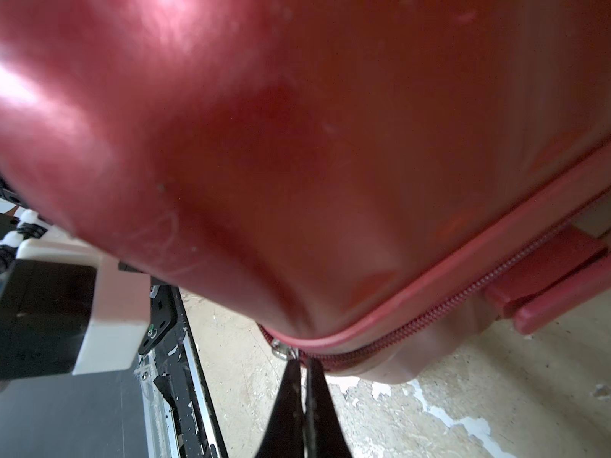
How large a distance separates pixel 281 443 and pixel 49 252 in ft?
0.37

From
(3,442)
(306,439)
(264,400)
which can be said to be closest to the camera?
(306,439)

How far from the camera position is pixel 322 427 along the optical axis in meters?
0.06

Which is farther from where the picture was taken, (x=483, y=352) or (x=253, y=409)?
(x=253, y=409)

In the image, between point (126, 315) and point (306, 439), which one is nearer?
point (306, 439)

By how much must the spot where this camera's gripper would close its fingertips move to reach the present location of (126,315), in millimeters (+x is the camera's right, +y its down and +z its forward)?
(-69, -19, 5)

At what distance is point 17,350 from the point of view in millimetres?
86

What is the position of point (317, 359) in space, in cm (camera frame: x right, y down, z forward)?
(0.4, 4.4, 9.2)

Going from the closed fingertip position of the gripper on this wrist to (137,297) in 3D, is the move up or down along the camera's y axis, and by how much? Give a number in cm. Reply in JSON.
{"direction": "up", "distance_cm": 2.3}

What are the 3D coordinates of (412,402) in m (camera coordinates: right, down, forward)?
(0.080, 0.121, 0.195)

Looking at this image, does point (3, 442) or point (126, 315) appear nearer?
point (126, 315)

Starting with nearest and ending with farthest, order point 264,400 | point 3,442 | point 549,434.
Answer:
1. point 549,434
2. point 264,400
3. point 3,442

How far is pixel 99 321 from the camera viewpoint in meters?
0.09

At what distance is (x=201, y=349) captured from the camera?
1.073 ft

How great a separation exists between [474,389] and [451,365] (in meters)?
0.02

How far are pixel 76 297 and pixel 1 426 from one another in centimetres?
72.8

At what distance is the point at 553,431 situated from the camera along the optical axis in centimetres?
15.6

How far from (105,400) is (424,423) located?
1.412ft

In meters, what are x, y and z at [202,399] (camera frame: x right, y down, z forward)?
(-0.118, 0.181, 0.291)

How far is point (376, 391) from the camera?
0.21m

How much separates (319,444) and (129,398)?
1.351 ft

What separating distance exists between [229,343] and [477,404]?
245 mm

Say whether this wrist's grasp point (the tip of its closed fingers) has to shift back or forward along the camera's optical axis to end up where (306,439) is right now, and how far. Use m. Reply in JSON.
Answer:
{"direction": "back", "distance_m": 0.031}

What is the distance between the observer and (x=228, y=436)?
0.839ft

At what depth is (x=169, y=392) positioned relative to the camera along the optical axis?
0.32 m

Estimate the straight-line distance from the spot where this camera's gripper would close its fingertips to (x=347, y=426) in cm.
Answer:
15.4

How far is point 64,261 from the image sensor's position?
0.10 metres
